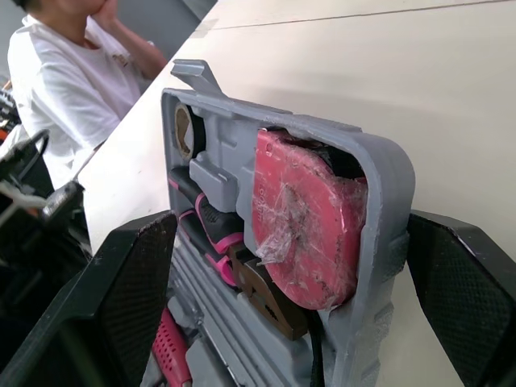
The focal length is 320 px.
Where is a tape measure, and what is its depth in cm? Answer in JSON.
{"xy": [303, 218], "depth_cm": 9.6}
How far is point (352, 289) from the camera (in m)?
0.086
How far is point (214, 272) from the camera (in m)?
0.204
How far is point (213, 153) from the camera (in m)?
0.182
